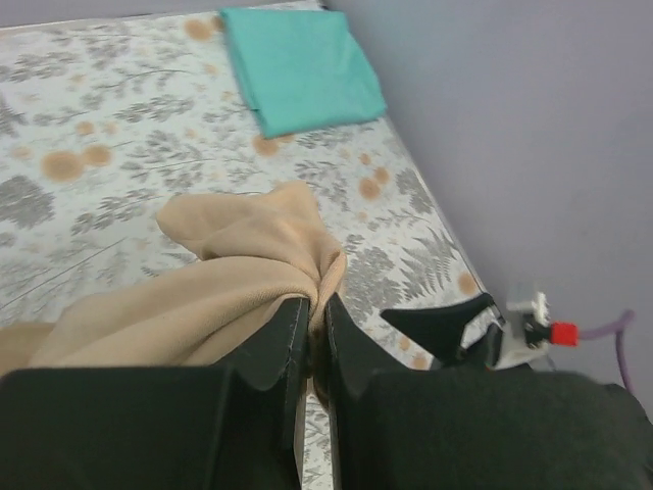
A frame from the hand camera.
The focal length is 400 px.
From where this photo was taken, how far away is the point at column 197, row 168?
In this image, the depth of the point at column 197, row 168 is roughly 53.5 centimetres.
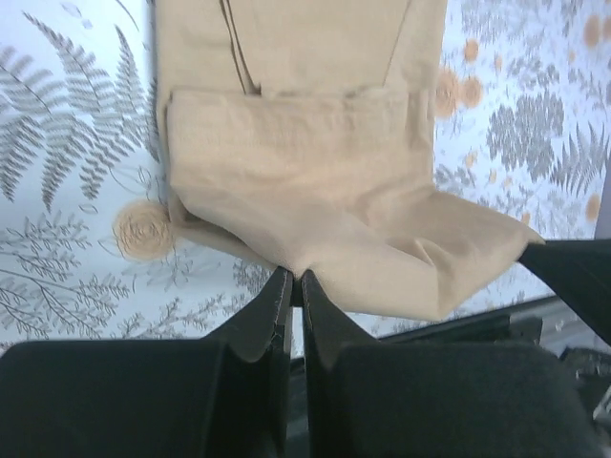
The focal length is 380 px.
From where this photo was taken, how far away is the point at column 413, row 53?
In this image, the depth of the point at column 413, row 53 is roughly 31.3 centimetres.
